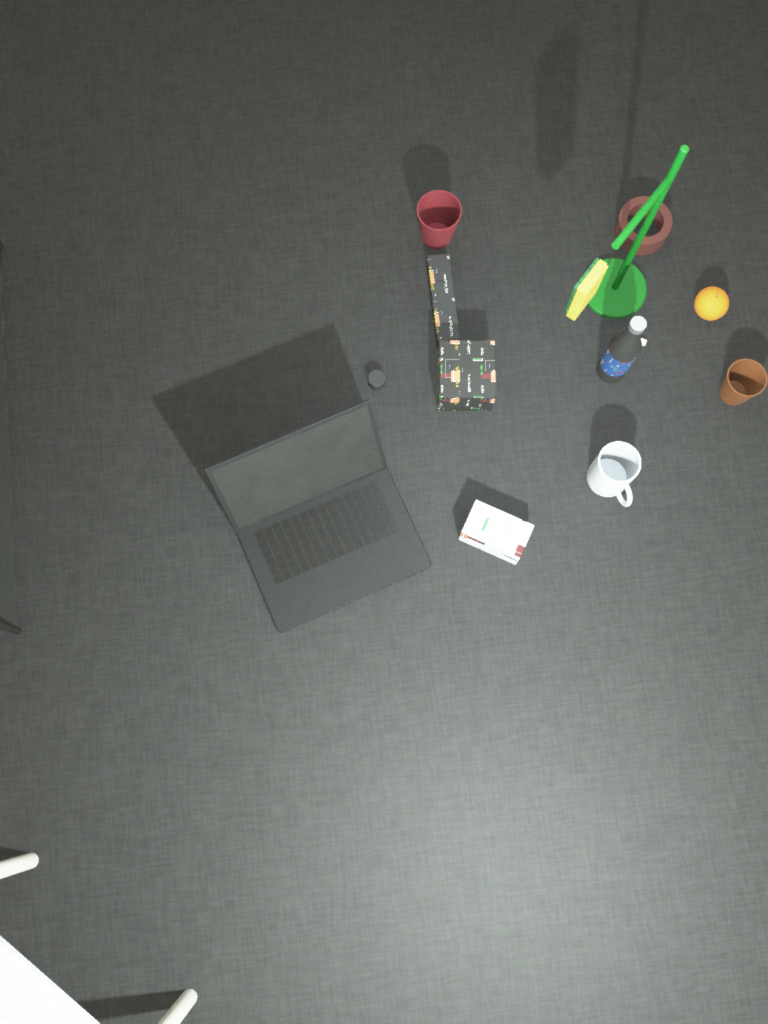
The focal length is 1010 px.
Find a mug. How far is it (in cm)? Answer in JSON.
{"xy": [617, 468], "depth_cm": 203.0}
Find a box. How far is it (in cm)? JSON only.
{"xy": [442, 298], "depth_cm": 207.8}
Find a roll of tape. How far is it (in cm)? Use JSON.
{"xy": [649, 241], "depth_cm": 209.9}
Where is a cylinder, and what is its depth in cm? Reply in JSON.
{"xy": [376, 379], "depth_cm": 204.8}
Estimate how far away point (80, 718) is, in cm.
191.4
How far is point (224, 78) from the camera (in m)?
2.24
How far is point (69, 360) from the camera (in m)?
2.08
